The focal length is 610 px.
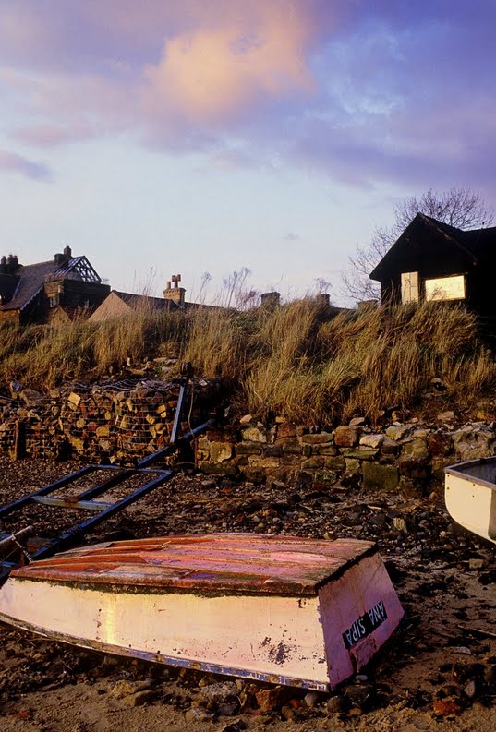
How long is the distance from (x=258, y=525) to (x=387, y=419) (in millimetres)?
2626

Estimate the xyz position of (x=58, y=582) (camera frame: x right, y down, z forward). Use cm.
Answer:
(-107, 123, 354)

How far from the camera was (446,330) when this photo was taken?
9210mm

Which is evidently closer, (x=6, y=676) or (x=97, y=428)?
(x=6, y=676)

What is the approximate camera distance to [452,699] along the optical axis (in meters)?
2.79

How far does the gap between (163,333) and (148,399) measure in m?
2.98

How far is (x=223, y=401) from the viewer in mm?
9610

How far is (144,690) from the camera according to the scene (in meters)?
3.04

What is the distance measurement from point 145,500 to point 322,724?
480 centimetres

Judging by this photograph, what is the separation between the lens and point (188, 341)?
1125cm

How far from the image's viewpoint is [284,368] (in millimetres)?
9214

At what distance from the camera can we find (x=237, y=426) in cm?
866

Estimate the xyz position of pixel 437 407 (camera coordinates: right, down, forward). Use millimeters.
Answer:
(2480, 540, 7919)

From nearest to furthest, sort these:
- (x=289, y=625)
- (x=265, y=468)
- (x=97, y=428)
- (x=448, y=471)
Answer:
(x=289, y=625)
(x=448, y=471)
(x=265, y=468)
(x=97, y=428)

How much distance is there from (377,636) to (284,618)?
0.64m

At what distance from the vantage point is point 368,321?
10.1 m

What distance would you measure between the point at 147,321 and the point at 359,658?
32.1 feet

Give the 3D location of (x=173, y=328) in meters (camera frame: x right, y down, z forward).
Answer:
(-1.50, -0.76, 12.14)

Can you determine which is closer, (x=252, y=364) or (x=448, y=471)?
(x=448, y=471)

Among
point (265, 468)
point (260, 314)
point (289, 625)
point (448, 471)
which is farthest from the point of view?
point (260, 314)

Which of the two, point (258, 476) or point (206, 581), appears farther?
point (258, 476)

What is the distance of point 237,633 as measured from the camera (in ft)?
9.81

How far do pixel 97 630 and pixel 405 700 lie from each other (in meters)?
1.61
